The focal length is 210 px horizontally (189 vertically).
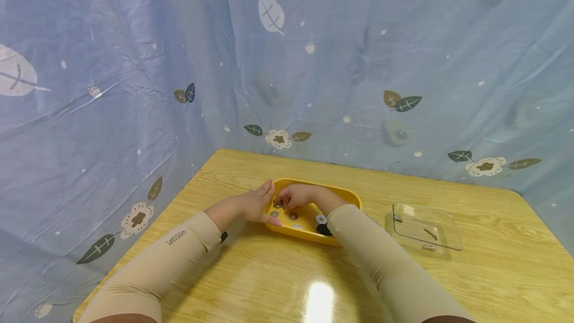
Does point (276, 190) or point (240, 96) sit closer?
point (276, 190)

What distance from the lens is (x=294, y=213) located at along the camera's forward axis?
1.856 ft

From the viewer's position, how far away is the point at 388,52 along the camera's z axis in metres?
0.457

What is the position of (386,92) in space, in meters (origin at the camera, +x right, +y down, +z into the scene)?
(0.250, -0.190, 0.519)

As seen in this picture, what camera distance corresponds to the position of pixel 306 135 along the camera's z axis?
668 millimetres

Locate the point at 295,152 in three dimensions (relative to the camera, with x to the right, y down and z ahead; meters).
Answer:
(0.034, -0.037, 0.733)

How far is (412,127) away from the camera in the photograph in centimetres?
56.7

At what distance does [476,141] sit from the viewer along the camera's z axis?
1.837ft

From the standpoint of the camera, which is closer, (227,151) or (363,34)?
(363,34)

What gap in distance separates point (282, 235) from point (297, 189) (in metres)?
0.139

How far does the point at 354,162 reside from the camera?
0.705m

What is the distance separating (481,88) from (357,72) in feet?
0.883

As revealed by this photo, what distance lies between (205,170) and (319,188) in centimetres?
42.1

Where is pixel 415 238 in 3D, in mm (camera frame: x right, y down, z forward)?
(318, 207, 512)

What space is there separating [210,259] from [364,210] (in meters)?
0.416

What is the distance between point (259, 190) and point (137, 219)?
290 millimetres

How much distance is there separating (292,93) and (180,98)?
30.0 centimetres

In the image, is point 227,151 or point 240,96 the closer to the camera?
point 240,96

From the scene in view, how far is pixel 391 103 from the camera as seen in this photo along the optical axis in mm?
530

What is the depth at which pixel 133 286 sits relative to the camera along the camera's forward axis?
0.294 meters

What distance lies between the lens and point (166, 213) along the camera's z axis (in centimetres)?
57.2

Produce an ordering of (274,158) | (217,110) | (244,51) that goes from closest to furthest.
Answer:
(244,51) → (217,110) → (274,158)

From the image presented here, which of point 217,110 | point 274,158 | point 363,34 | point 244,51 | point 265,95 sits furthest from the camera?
point 274,158
